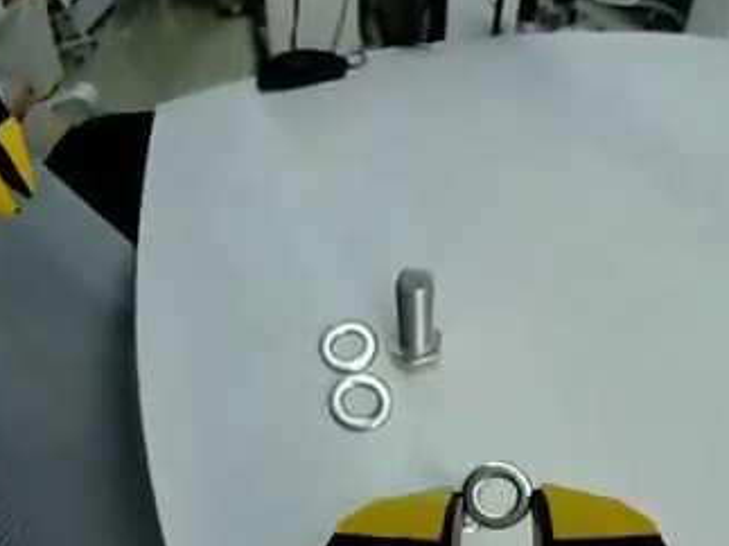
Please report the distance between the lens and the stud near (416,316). 0.244 metres
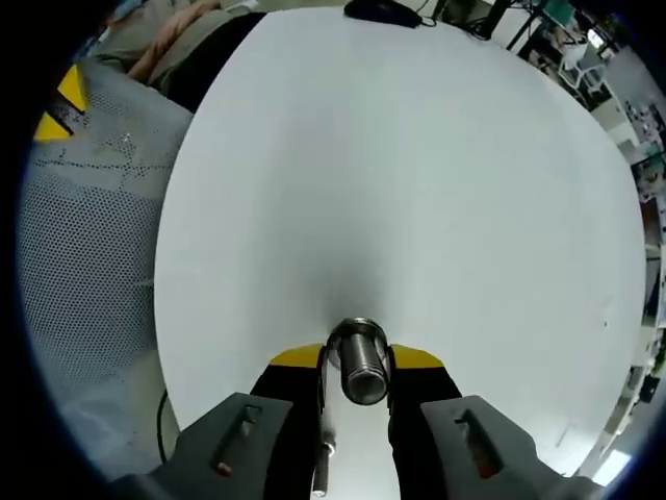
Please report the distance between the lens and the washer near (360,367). 0.077 metres
